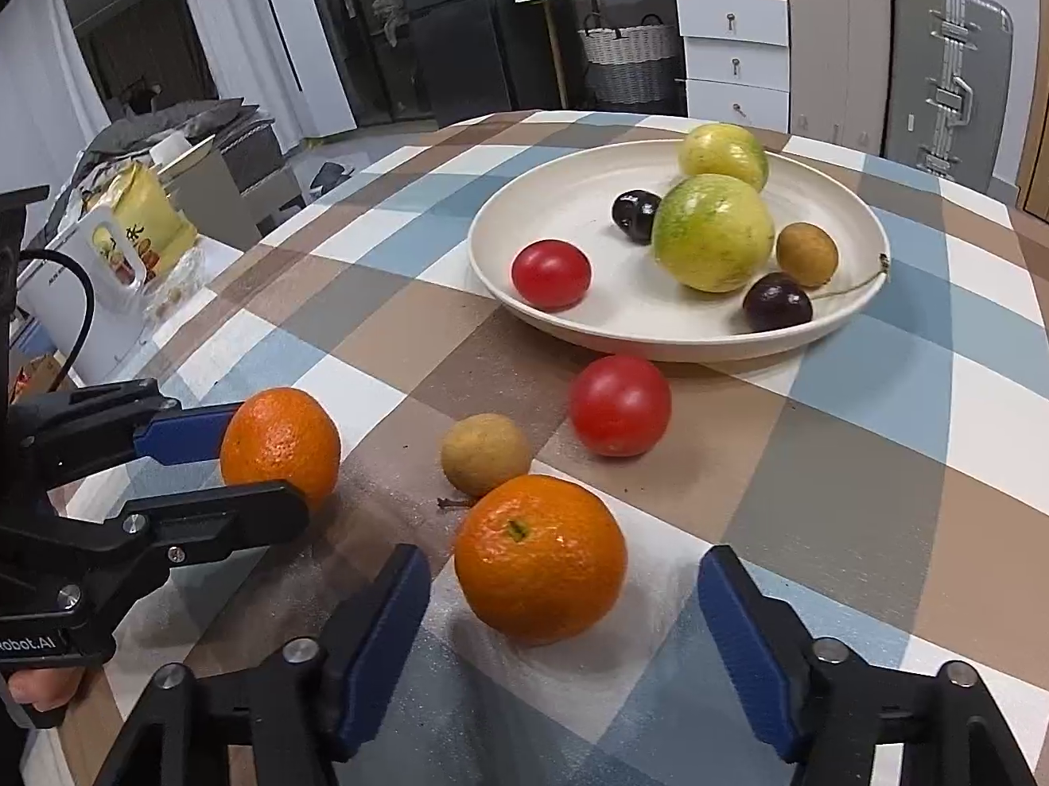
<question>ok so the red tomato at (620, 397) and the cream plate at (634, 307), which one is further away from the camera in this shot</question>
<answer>The cream plate.</answer>
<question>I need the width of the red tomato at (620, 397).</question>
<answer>29 millimetres</answer>
